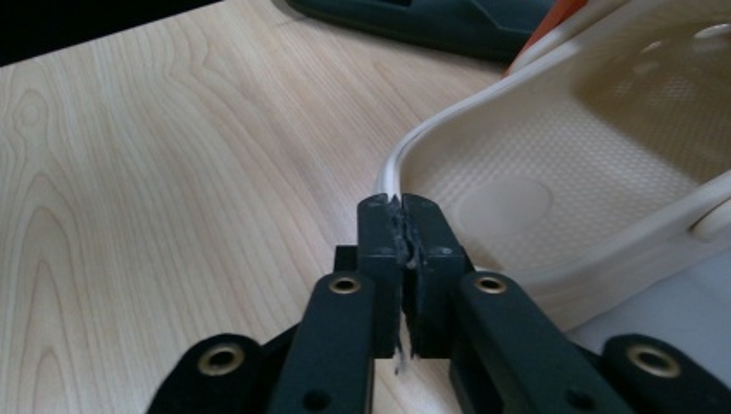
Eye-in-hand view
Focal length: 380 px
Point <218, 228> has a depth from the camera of 0.192 metres.
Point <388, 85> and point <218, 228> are 0.145 metres apart.
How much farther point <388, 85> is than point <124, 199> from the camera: 0.048 metres.
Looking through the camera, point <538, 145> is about 0.150 metres away.
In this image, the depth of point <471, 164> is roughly 0.138 metres.
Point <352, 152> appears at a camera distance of 0.218 metres.
